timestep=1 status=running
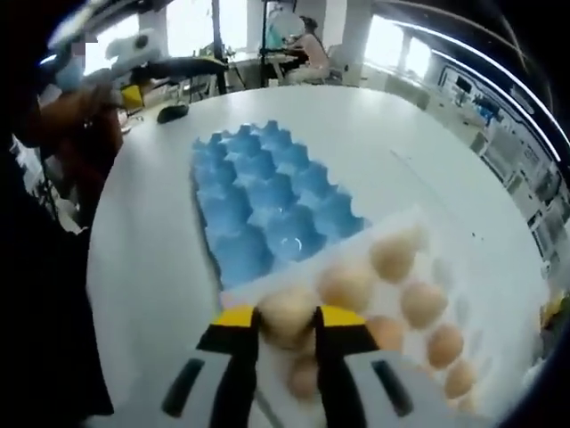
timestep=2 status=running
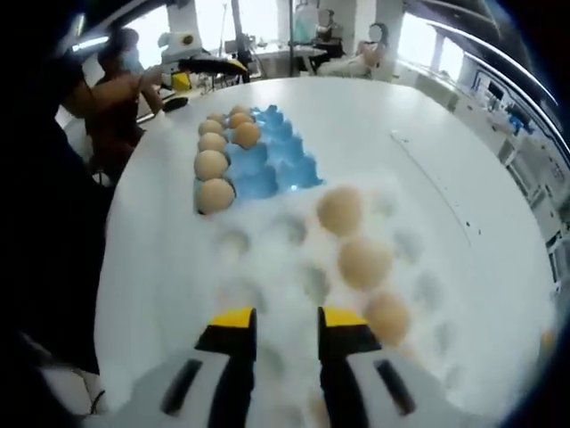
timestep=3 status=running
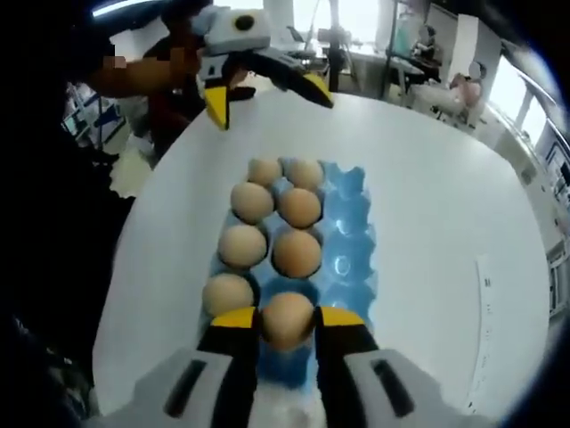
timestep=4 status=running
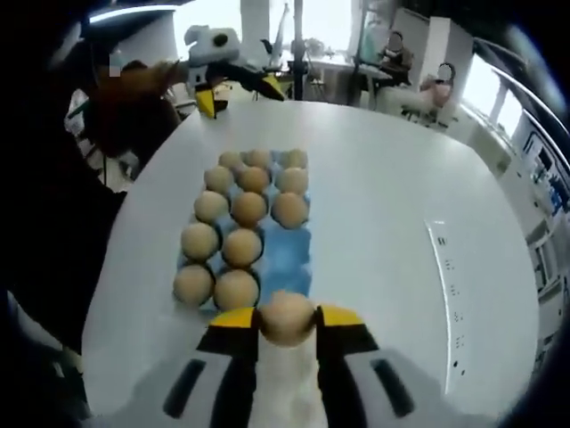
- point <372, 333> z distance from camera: 16.5 centimetres
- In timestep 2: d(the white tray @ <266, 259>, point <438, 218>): 23.8 centimetres
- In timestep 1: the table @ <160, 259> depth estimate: 16.8 centimetres
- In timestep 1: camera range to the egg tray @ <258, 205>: 17.6 centimetres
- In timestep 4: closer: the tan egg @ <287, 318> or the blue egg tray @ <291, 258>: the tan egg
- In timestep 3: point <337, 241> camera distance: 16.9 centimetres
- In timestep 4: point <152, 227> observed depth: 23.5 centimetres
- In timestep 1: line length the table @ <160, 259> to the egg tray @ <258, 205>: 12.6 centimetres
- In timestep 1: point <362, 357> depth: 5.5 centimetres
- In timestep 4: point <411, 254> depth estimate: 22.2 centimetres
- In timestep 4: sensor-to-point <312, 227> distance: 24.3 centimetres
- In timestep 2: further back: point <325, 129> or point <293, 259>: point <325, 129>
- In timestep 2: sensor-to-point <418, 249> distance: 14.8 centimetres
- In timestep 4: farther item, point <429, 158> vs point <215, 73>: point <429, 158>
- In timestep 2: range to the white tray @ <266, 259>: 15.3 centimetres
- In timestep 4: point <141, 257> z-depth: 20.5 centimetres
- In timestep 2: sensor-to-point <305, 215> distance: 17.0 centimetres
